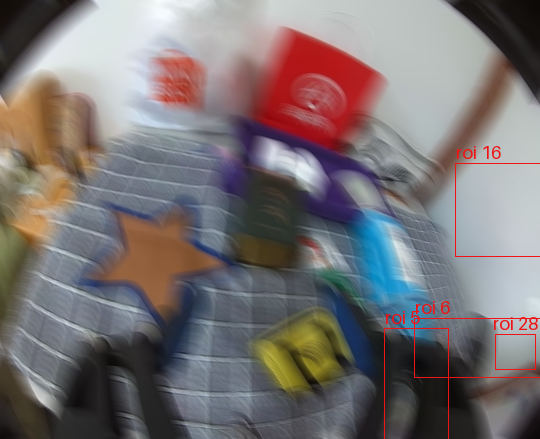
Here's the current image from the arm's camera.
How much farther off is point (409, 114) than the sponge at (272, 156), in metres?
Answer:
0.113 m.
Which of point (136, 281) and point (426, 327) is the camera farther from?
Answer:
Point (426, 327).
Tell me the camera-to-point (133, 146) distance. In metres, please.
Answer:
0.301 m.
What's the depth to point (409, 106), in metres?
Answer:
0.446 m.
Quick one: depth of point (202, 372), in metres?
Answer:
0.167 m.
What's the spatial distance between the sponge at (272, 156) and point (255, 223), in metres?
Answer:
0.189 m.
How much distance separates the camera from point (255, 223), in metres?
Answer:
0.220 m.
